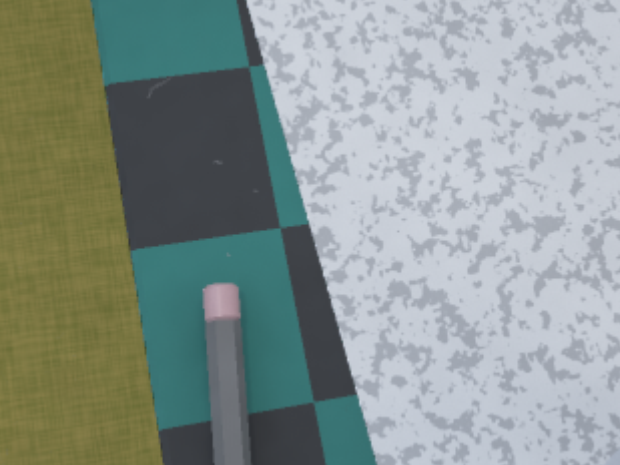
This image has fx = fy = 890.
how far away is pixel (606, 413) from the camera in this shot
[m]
About 0.285 m.
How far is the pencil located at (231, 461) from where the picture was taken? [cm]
About 25.2 cm.
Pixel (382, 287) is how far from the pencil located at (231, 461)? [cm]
About 7.3 cm.
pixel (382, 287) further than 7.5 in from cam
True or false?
True.
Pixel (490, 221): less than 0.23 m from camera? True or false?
False.
